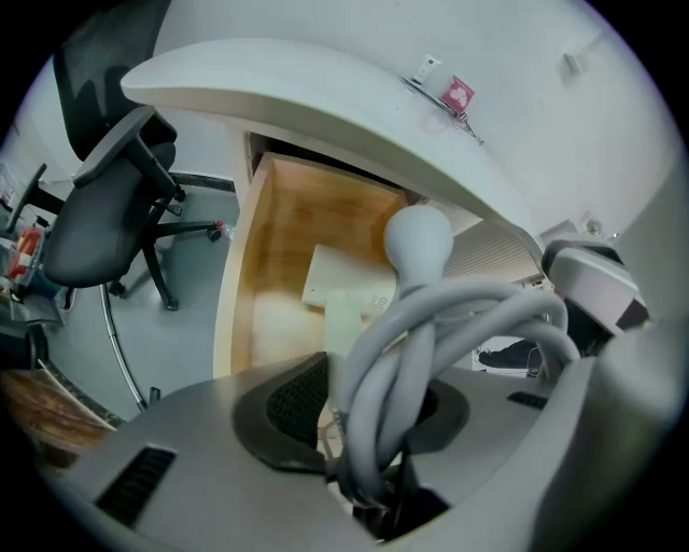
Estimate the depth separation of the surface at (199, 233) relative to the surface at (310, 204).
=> about 0.363 m
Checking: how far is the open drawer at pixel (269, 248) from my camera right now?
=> about 0.235 m
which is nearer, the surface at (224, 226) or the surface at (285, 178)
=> the surface at (285, 178)
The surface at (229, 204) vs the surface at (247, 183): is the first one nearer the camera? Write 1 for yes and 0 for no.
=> 0
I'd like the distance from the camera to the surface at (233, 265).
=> about 0.126 m
